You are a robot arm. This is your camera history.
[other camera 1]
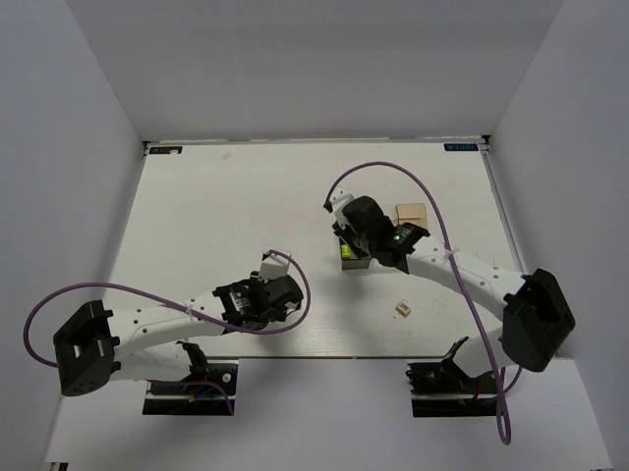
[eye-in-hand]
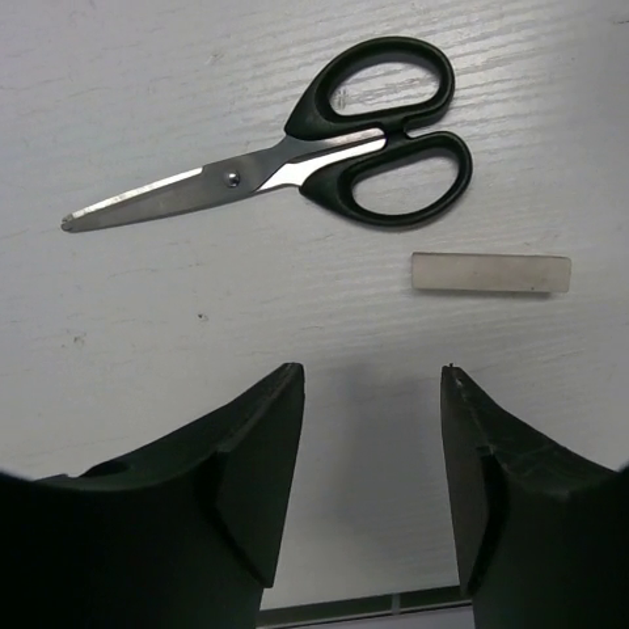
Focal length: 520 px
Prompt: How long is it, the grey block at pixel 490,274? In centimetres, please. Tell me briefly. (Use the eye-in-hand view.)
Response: I make the grey block at pixel 490,274 about 5.4 centimetres.

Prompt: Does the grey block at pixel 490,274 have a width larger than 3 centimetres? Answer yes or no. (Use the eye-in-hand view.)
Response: No.

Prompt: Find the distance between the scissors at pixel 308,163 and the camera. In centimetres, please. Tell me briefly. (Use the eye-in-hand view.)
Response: The depth is 18.5 centimetres.

